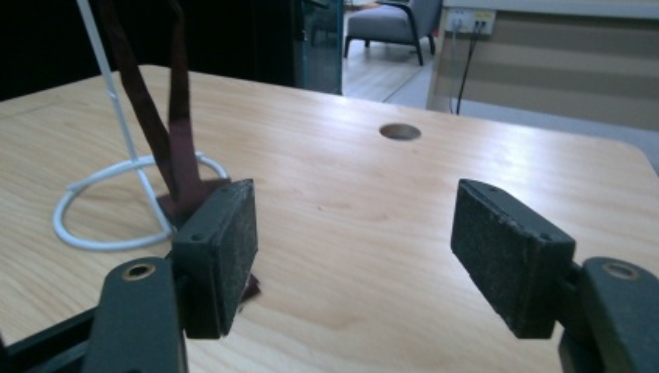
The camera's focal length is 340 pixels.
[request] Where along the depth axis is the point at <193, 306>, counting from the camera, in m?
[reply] 0.070 metres
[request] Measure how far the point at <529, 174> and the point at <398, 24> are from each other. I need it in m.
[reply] 3.078 metres
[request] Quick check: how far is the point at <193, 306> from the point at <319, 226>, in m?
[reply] 0.193 metres
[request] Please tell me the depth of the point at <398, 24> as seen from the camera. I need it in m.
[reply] 3.011 metres
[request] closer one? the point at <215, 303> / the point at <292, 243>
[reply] the point at <215, 303>
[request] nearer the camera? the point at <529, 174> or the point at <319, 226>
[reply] the point at <319, 226>
